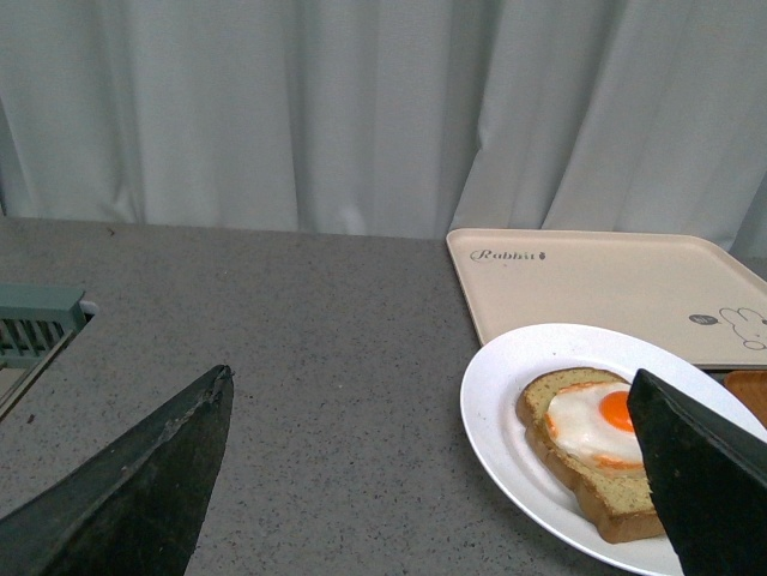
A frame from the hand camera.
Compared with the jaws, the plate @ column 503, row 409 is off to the right.
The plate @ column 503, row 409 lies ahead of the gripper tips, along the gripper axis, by 0.205 m.
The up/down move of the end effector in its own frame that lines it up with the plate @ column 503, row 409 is 0.203 m down.
